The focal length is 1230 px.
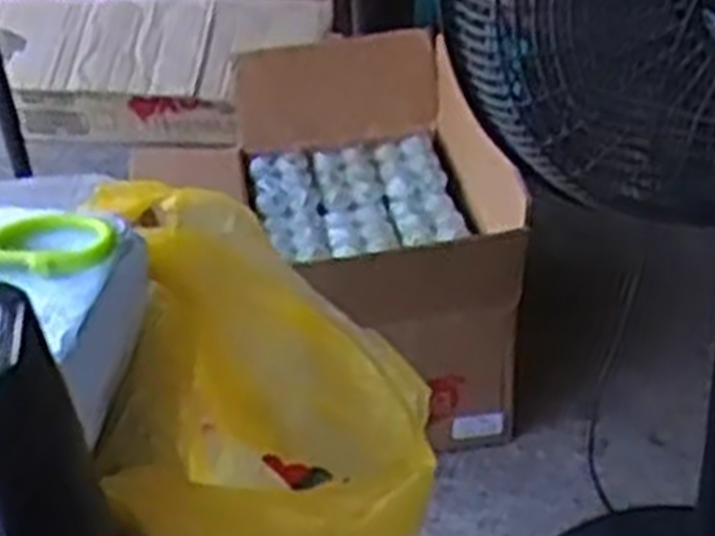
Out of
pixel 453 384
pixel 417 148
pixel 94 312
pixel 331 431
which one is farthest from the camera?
pixel 417 148

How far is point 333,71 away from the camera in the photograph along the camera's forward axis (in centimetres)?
150.3

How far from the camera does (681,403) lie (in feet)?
4.765

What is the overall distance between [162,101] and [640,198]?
1.121 metres

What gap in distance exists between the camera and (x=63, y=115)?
2.042 m

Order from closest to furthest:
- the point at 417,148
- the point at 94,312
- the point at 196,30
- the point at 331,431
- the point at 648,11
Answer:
the point at 94,312
the point at 331,431
the point at 648,11
the point at 417,148
the point at 196,30

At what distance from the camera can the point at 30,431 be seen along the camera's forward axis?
0.346 meters

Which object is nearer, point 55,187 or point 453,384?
point 55,187

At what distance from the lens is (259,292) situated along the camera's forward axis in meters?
0.556

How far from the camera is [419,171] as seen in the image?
5.077ft

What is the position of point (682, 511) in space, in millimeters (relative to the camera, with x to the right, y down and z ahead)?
(350, 262, 1310)

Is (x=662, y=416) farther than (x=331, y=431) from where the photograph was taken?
Yes

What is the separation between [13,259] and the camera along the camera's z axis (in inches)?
17.61

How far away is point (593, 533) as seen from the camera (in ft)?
4.168

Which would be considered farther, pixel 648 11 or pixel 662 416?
pixel 662 416

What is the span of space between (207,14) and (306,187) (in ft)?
1.461

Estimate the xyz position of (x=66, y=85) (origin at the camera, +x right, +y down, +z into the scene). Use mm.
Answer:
(-427, -269, 1834)

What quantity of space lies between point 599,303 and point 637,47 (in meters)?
0.697

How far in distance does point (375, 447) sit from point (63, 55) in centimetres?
142.4

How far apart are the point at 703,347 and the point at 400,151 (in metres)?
0.452

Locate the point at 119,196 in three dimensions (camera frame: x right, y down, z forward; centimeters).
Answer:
(-10.7, -3.2, 56.2)

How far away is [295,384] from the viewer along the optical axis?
561 millimetres

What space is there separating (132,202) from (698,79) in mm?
474
